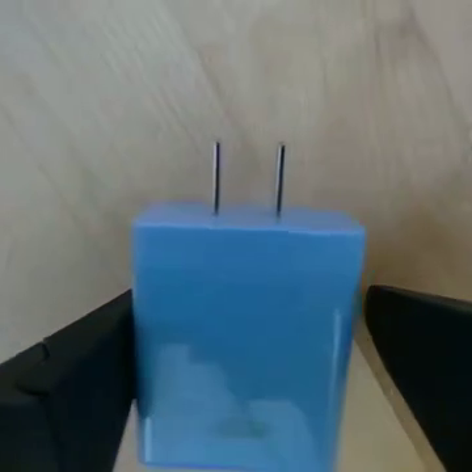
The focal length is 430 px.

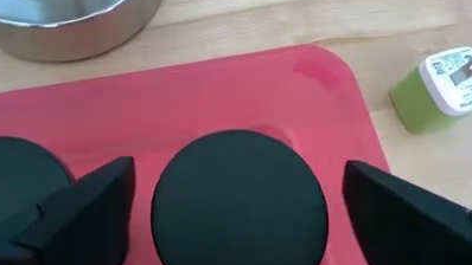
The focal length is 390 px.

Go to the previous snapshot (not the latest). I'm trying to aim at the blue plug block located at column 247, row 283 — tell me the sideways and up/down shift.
Adjust 0.2 inches to the left and 0.7 inches up.
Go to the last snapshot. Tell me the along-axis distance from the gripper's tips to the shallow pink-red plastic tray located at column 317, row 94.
About 2.8 inches along the axis.
